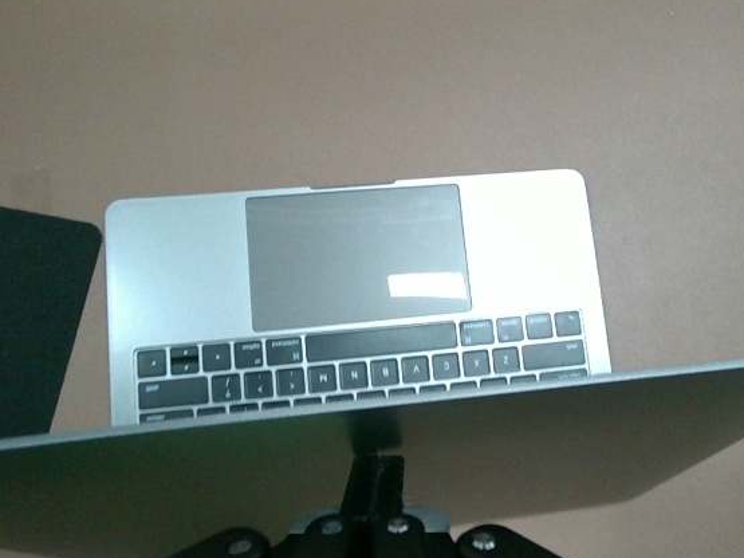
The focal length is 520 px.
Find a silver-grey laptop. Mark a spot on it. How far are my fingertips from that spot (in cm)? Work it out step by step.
Where the fingertips would meet: at (379, 487), depth ≈ 16.4 cm
Silver-grey laptop: at (256, 302), depth ≈ 31.5 cm
Forward = object depth - fingertip depth = 31.5 - 16.4 = 15.1 cm
Right of the fingertips ≈ -8.4 cm
Down from the fingertips ≈ -5.6 cm
Straight-line distance = √(forward² + right² + down²) = √(15.1² + (-8.4)² + (-5.6)²) = 18.2 cm
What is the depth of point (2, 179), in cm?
32.0
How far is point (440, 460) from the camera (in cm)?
18.7
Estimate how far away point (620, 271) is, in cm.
34.0
